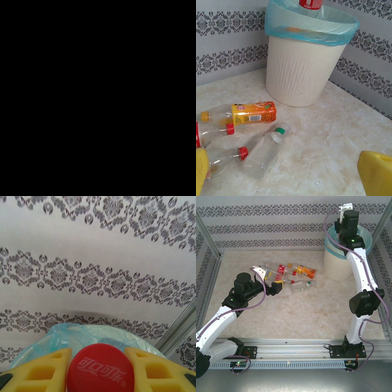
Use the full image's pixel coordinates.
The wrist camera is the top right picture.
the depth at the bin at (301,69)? 48.5 centimeters
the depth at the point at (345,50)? 75.9 centimeters
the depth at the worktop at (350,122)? 58.7 centimeters
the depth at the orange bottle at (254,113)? 43.7 centimeters
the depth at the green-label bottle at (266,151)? 36.1 centimeters
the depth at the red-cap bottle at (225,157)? 33.5 centimeters
